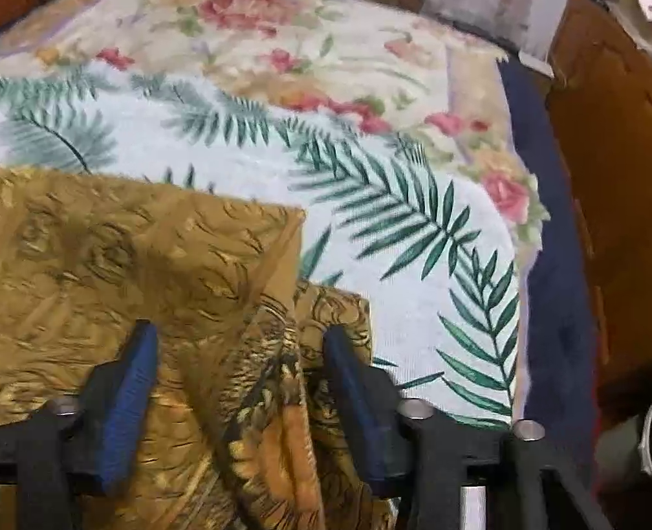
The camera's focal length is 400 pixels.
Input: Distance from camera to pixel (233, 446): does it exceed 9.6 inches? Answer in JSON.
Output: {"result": false}
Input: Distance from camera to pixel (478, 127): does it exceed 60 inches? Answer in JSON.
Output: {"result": false}
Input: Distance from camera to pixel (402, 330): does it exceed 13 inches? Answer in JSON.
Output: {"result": false}
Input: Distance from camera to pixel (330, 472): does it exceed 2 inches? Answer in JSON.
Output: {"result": true}
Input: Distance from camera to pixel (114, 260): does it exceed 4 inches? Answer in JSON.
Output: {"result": true}
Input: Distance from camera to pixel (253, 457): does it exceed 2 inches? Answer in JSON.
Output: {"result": true}
